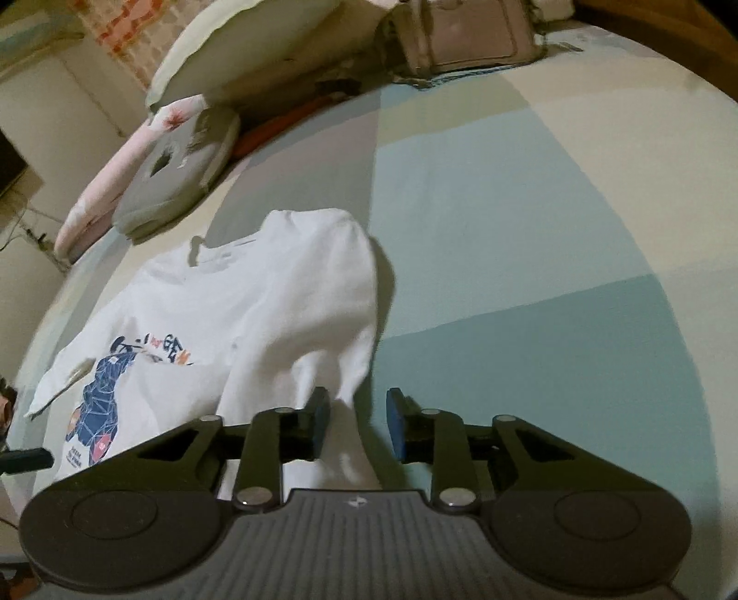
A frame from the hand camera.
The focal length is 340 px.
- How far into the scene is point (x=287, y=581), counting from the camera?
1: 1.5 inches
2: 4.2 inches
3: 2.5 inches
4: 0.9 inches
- 1
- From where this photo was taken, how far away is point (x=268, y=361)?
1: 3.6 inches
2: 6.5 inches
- 2
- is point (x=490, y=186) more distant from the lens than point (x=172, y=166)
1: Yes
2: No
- 2
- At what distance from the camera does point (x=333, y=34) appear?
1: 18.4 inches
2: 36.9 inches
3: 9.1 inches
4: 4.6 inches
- 1
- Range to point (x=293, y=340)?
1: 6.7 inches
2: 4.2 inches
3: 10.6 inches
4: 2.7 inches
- 1
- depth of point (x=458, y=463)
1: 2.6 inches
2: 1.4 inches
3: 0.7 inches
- 1
